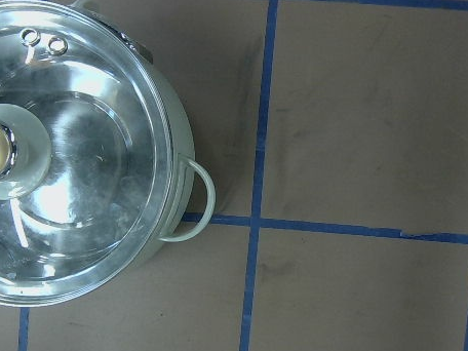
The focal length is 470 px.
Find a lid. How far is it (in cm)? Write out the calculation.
Location: (37, 156)
Opposite edges: (35, 1), (35, 305)
Size in the image = 305 − 1 = 304 px
Actual size ≈ 23.9 cm
Distance from the camera = focal length × actual size / size in the image = 470 × 23.9 / 304 = 37.0 cm
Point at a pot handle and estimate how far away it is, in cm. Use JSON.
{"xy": [201, 171], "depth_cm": 38.8}
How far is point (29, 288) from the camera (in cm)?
38.8
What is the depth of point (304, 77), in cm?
49.6
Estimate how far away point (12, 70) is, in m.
0.41
